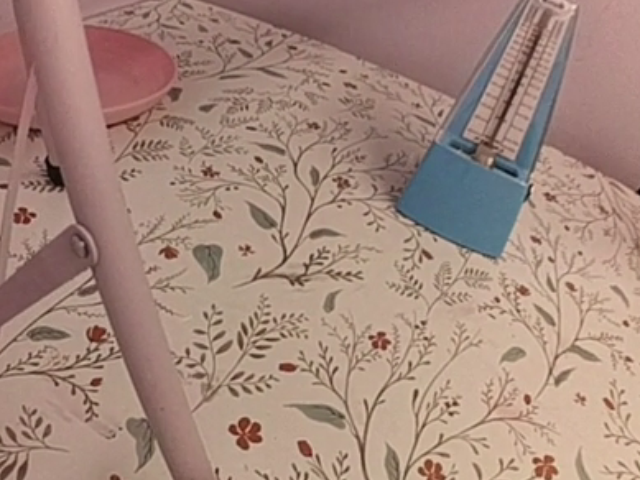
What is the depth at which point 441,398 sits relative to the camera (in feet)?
0.993

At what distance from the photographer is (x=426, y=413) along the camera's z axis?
0.292 m

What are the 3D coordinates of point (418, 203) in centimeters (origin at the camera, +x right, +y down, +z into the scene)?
(7.5, -2.8, 42.5)

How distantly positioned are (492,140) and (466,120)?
0.024m

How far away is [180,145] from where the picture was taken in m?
0.431

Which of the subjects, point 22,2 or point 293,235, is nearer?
point 22,2

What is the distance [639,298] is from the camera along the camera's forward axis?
1.457 feet

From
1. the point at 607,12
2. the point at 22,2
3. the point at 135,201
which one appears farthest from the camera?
the point at 607,12

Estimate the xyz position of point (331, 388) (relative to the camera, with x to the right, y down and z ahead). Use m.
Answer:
(0.006, 0.079, 0.289)

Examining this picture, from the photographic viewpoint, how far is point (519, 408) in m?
0.312

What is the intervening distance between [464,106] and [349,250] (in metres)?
0.137

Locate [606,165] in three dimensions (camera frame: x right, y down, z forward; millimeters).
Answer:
(385, -104, 687)

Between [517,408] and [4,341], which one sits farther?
[517,408]

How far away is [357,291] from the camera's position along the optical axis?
0.354m

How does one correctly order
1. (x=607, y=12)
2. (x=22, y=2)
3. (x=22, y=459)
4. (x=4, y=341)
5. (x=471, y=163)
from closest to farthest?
(x=22, y=2)
(x=22, y=459)
(x=4, y=341)
(x=471, y=163)
(x=607, y=12)

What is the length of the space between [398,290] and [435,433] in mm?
109

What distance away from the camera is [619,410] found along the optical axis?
13.01 inches

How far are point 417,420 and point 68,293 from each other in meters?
0.204

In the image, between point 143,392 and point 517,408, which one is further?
point 517,408

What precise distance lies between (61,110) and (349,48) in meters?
0.678

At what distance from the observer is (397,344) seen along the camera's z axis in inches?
12.84

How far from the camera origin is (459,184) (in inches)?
16.01

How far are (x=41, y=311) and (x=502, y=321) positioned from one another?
0.292 m
